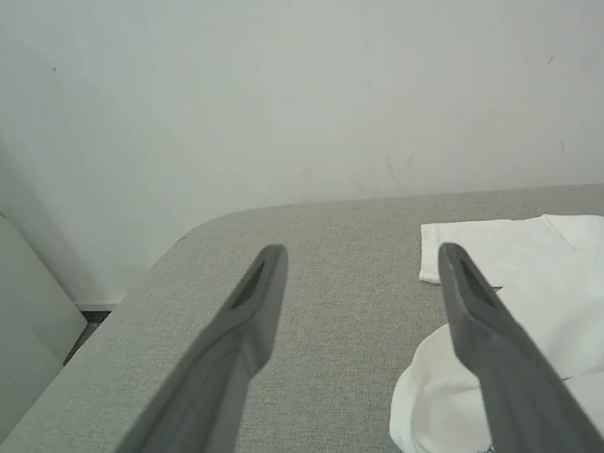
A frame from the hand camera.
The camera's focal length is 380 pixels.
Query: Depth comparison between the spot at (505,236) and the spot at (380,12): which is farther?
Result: The spot at (380,12)
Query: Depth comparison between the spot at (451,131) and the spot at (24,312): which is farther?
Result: The spot at (24,312)
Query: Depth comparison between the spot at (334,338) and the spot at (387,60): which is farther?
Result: The spot at (387,60)
